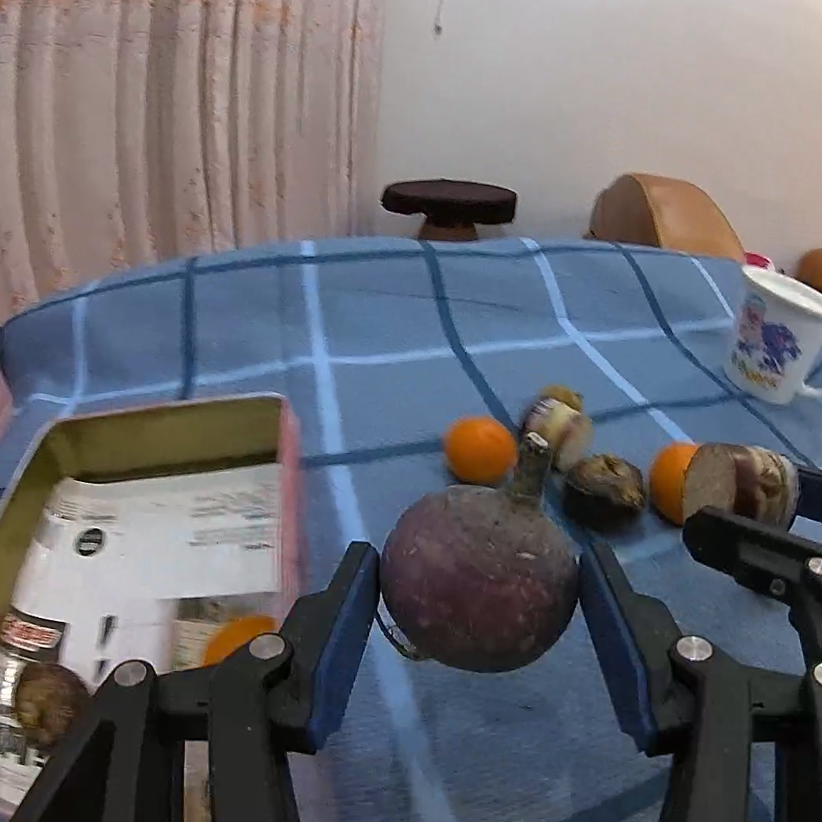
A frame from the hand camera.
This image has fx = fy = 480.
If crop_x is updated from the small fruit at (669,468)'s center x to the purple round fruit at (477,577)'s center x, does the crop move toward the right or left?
left
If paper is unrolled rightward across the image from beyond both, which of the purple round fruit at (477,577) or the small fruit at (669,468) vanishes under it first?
the purple round fruit
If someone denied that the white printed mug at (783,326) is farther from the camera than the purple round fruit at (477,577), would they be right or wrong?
wrong
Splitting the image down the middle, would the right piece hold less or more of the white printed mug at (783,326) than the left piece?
more
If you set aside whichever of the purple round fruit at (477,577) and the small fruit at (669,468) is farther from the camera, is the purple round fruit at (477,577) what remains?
yes
